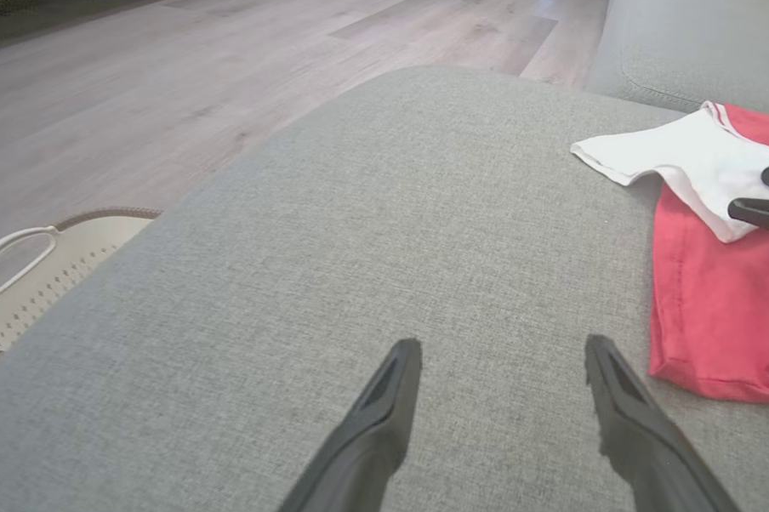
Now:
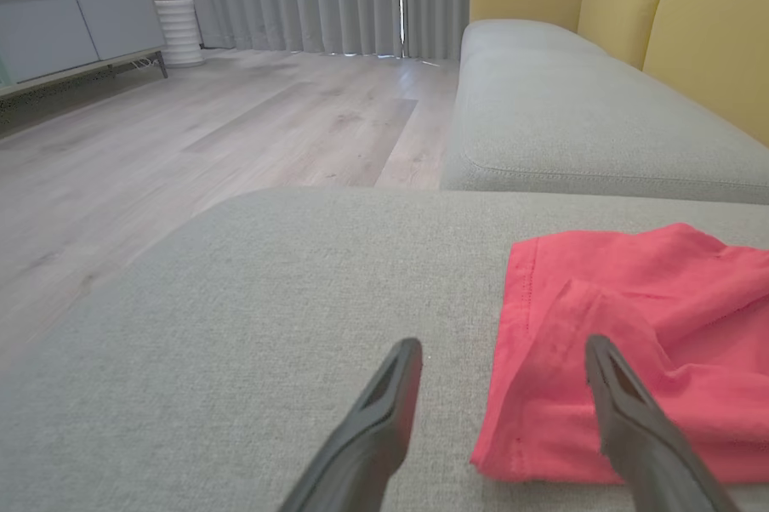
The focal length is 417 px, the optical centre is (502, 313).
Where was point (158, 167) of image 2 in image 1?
[307, 46]
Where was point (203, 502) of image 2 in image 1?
[418, 276]
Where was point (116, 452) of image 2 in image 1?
[345, 227]
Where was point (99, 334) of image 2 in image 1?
[317, 145]
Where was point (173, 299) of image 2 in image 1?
[377, 131]
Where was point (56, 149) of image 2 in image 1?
[220, 14]
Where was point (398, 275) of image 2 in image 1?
[575, 150]
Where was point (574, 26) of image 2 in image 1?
out of view
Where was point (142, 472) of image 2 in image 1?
[367, 245]
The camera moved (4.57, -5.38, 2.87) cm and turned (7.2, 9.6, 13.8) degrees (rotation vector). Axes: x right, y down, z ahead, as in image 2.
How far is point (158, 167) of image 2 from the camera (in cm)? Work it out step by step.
In image 1: (307, 46)
Lens distortion: too large to triangulate
Depth by eye ≈ 130.3 cm
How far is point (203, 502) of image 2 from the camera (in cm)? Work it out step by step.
In image 1: (418, 276)
Lens distortion: too large to triangulate
Depth by eye ≈ 15.8 cm
